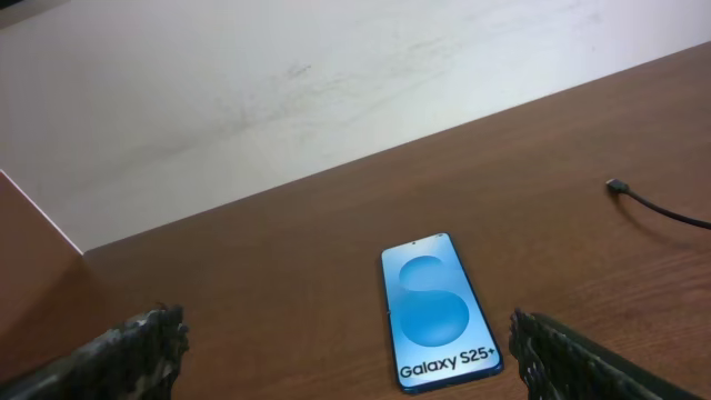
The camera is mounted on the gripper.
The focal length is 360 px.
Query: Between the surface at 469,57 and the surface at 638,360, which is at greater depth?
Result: The surface at 469,57
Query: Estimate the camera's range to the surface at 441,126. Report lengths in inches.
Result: ~24.1 inches
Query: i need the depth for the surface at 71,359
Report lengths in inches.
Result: ~2.7 inches
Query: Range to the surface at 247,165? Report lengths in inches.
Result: ~24.6 inches
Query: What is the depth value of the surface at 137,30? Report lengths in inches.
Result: ~20.2 inches
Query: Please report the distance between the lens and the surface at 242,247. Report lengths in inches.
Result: ~19.9 inches
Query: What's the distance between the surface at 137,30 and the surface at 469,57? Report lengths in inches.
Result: ~19.4 inches
